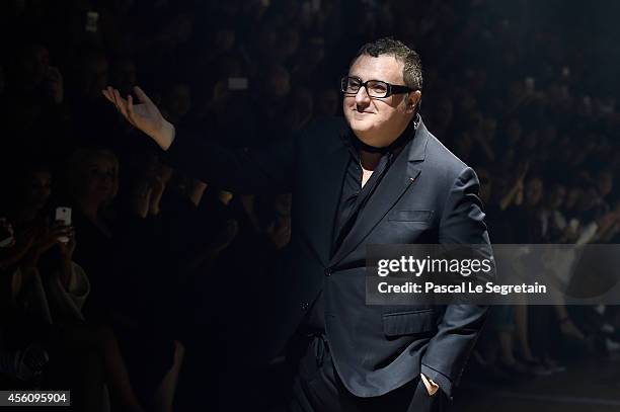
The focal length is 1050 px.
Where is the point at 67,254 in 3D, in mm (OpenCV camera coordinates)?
(-984, 197, 4238)

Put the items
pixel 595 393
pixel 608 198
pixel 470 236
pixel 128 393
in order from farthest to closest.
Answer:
1. pixel 608 198
2. pixel 595 393
3. pixel 128 393
4. pixel 470 236

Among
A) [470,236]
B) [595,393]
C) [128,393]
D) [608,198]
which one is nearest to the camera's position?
[470,236]

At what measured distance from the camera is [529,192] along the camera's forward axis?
7.23m

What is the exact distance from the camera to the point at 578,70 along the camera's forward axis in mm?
8219

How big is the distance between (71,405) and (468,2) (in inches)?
178

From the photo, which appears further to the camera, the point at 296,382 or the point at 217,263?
the point at 217,263

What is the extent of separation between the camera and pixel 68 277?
4.26 meters

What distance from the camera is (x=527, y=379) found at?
6844mm

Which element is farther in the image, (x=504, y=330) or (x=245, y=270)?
(x=504, y=330)

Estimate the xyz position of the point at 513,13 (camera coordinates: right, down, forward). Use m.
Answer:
(1.54, -1.46, 7.95)

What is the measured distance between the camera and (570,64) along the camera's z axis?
8305mm

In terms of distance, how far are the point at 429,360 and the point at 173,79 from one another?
2375mm

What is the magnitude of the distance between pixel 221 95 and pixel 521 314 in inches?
124

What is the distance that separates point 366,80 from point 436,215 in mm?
428

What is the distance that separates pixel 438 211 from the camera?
2.95 m

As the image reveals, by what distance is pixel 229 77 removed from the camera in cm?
505

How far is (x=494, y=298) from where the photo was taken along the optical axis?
6.39 m

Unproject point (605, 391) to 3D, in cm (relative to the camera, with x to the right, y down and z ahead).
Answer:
(186, 117, 658)

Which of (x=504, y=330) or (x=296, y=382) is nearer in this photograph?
(x=296, y=382)

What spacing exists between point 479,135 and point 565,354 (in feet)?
5.85

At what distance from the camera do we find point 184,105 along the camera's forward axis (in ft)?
15.7

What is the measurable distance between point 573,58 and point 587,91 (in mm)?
410
